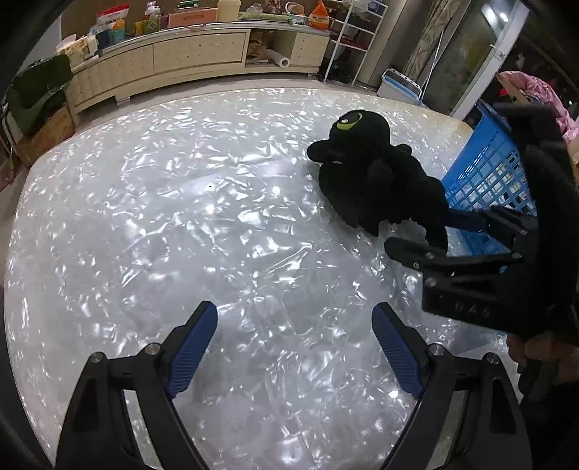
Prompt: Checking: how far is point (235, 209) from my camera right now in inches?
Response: 6 inches

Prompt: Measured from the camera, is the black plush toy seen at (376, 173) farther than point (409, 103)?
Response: No

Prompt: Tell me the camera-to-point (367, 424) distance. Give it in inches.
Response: 4 inches

